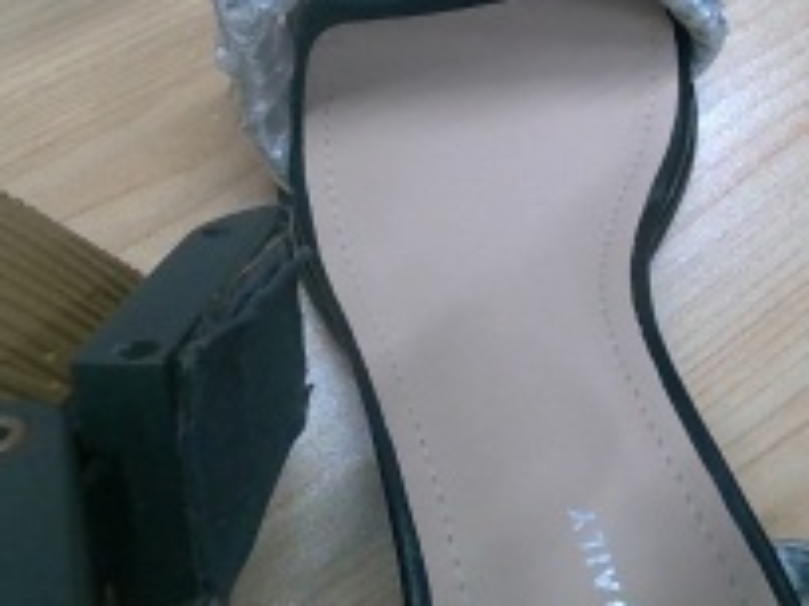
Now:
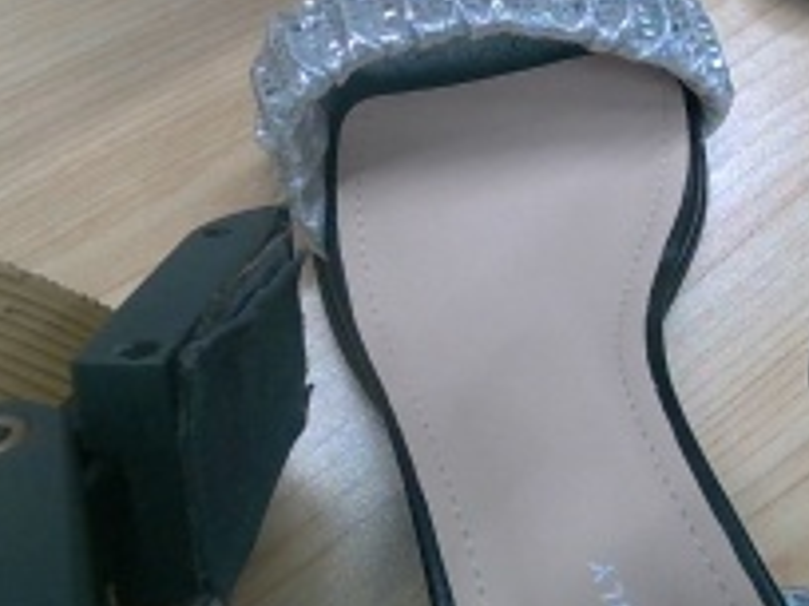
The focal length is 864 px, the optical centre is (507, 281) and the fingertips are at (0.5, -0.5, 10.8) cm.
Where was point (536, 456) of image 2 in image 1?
[513, 401]
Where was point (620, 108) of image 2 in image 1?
[607, 42]
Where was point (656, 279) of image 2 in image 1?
[641, 221]
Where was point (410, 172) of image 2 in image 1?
[384, 103]
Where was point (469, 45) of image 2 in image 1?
out of view
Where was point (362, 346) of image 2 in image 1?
[328, 283]
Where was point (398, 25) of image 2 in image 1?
out of view
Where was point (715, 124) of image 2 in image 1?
[706, 62]
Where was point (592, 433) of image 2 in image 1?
[574, 378]
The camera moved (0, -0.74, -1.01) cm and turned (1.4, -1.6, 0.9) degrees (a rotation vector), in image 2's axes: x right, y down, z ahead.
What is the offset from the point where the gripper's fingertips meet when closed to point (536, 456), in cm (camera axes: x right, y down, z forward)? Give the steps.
Match in image 1: (513, 401)
Lens distortion: small
Corrected for the turn = (513, 401) rotated by (-1.4, 1.6, -0.9) degrees = (539, 422)
Parallax in y = 422 - 456 = -34 px
Pixels from centre = 422 - 281 = 141 px
Depth = (focal length · move down - pixels from centre · move ahead) / parallax = (864 · (-0.74) - 141 · (-1.01)) / (-34) = (-639.36 - (-142.41)) / (-34) = -496.95 / (-34) = 14.6 cm
Right of the camera = (x - centre x) · depth / focal length = (536 - 507) · 14.6 / 864 = 0.5 cm
Down from the camera = (y - centre y) · depth / focal length = (456 - 281) · 14.6 / 864 = 3.0 cm
From the fingertips = (right, down, depth) - fingertips = (0.5, 3.0, 14.6) - (0.5, -0.5, 10.8) = (0.0, 3.5, 3.8) cm
Between the fingers? no
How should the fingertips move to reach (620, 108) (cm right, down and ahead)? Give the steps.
Match in image 1: (607, 42)
Lens distortion: small
Corrected for the turn = (607, 42) rotated by (-1.4, 1.6, -0.9) degrees = (627, 62)
Parallax in y = 62 - 108 = -46 px
Pixels from centre = 62 - 281 = -219 px
Depth = (focal length · move down - pixels from centre · move ahead) / parallax = (864 · (-0.74) - (-219) · (-1.01)) / (-46) = (-639.36 - 221.19) / (-46) = -860.55 / (-46) = 18.7 cm
Right of the camera = (x - centre x) · depth / focal length = (620 - 507) · 18.7 / 864 = 2.4 cm
Down from the camera = (y - centre y) · depth / focal length = (108 - 281) · 18.7 / 864 = -3.7 cm
From the fingertips = (right, down, depth) - fingertips = (2.4, -3.7, 18.7) - (0.5, -0.5, 10.8) = (1.9, -3.2, 7.9) cm
Between the fingers? no
